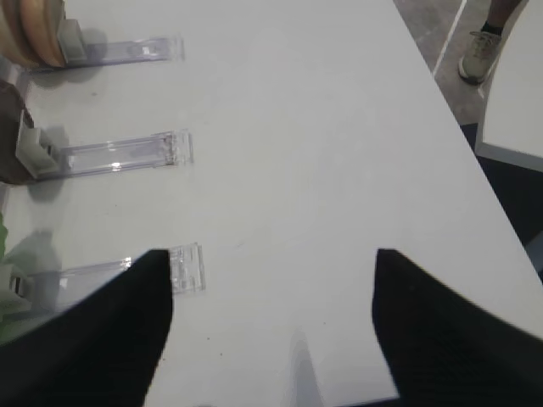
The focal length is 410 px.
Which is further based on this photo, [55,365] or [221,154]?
[221,154]

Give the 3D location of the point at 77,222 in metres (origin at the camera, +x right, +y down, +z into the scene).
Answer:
(-0.168, 0.027, 0.357)

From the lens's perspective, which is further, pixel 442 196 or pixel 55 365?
pixel 442 196

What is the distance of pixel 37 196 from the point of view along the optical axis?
1.215ft

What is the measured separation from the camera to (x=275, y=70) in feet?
1.512

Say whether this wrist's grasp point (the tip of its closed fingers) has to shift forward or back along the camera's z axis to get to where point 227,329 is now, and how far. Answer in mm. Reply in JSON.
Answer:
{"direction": "forward", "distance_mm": 187}

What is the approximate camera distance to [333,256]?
0.342 m

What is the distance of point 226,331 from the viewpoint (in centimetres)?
30.9

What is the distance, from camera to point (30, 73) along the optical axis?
45.2 cm

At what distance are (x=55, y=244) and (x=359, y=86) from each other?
331mm

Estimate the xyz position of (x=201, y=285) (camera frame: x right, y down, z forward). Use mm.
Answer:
(-57, 75, 328)

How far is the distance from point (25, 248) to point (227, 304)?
0.574 feet

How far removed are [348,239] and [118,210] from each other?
0.201 meters

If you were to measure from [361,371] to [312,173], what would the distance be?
173mm

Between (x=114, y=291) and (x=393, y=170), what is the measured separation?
0.335 meters

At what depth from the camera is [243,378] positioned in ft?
0.954

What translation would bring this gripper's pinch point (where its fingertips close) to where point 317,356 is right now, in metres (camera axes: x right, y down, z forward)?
(0.032, 0.095, 0.178)

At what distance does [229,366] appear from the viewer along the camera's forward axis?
0.969 feet

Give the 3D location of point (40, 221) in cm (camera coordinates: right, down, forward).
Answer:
(-20.0, 2.7, 35.7)

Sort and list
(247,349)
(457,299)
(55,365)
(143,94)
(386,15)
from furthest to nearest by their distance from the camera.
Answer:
1. (386,15)
2. (143,94)
3. (247,349)
4. (457,299)
5. (55,365)

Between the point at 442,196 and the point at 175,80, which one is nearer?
the point at 442,196

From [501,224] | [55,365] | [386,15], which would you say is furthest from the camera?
[386,15]

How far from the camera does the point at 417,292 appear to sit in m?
0.092

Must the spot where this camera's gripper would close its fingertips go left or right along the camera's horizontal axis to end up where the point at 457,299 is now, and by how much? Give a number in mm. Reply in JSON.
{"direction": "right", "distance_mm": 40}

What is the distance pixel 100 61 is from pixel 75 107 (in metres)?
0.069

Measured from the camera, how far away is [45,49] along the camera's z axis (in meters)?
0.402

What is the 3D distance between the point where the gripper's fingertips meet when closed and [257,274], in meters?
0.215
